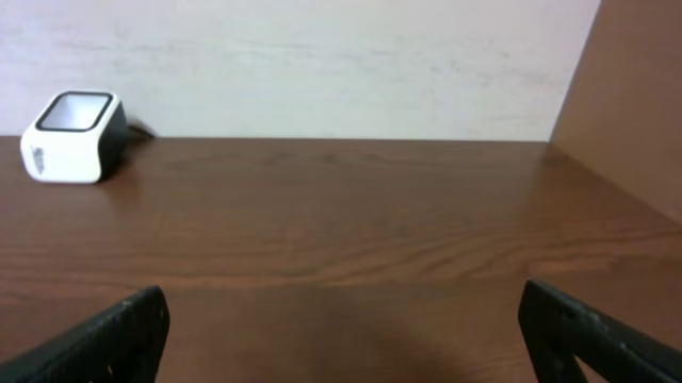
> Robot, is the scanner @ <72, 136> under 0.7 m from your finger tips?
yes
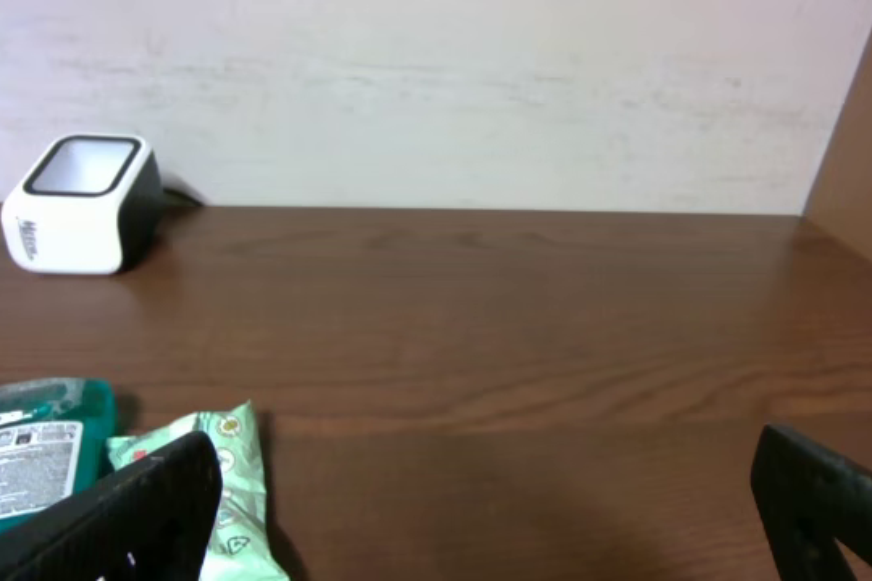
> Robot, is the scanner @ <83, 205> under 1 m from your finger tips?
yes
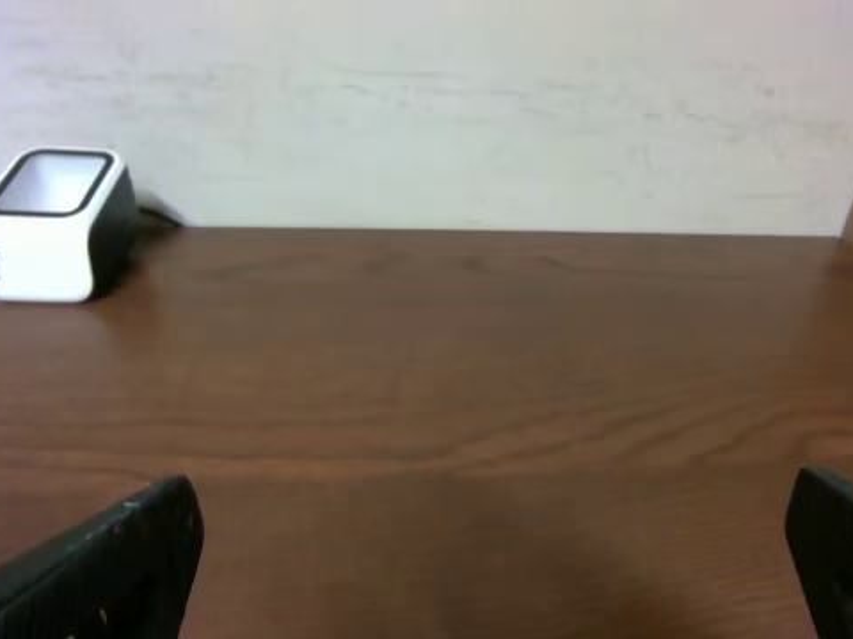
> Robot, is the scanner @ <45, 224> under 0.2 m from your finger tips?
no
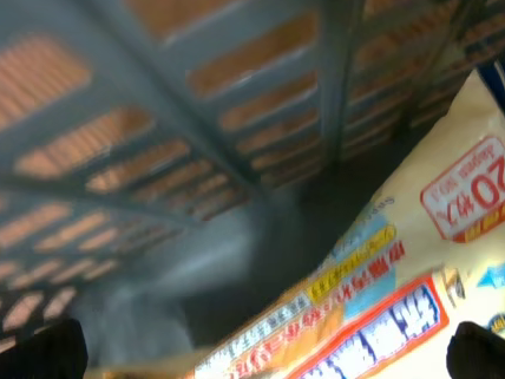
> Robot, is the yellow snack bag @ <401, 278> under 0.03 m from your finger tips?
no
